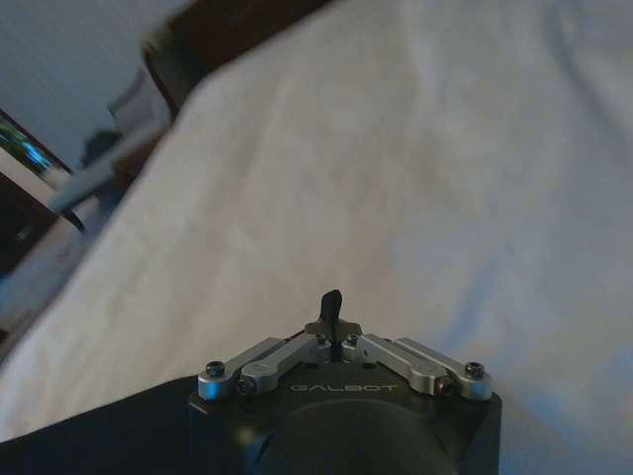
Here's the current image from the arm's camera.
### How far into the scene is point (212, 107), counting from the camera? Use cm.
Estimated at 108.5 cm.

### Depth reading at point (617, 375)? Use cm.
Approximately 19.6 cm.

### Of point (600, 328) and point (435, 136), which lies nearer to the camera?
Point (600, 328), by the look of it.

